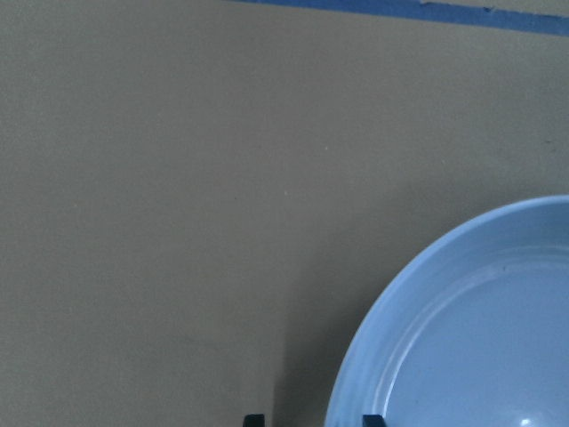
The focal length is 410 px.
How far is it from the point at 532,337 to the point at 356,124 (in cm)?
11.4

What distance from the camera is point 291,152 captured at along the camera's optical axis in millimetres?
177

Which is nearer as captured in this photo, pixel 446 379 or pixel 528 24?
pixel 446 379

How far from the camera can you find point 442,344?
165mm

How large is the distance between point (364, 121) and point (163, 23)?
0.098 m

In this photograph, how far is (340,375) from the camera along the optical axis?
0.151 meters

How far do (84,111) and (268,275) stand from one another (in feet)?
0.337

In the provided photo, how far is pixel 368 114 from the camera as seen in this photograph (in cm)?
18.2

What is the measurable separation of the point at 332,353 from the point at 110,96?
0.141 meters

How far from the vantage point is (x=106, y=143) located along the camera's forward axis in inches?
6.76

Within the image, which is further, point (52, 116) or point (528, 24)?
point (528, 24)

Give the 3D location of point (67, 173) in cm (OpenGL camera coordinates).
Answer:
(-8.9, 1.7, -16.9)

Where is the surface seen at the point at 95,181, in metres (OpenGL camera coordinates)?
(-0.078, 0.014, -0.170)

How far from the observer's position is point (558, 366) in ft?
0.549

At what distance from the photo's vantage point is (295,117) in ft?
0.588

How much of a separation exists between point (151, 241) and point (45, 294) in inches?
1.79

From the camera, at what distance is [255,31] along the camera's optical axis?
183 millimetres

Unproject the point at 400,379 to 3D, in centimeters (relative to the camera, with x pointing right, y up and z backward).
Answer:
(4.5, -6.4, -16.3)

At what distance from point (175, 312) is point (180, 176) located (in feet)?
0.182

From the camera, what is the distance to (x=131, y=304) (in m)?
0.165
